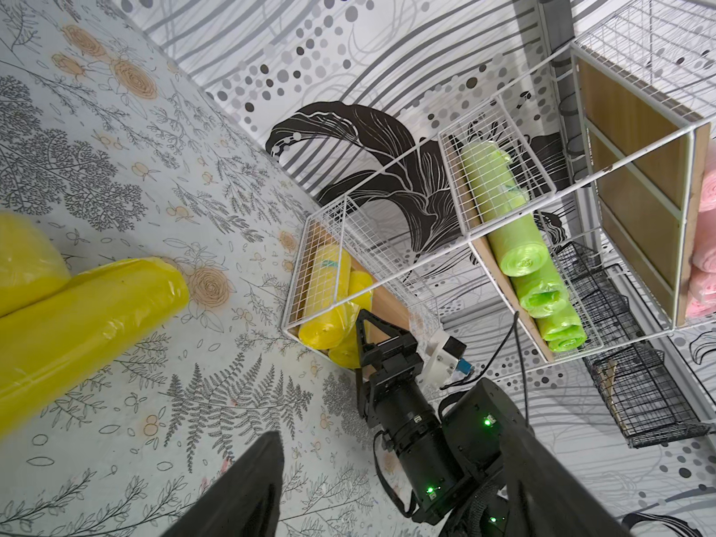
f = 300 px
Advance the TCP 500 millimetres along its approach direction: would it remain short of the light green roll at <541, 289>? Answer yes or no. no
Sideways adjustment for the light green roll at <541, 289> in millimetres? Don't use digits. one hundred sixty millimetres right
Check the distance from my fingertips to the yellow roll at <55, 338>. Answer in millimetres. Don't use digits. two hundred one millimetres
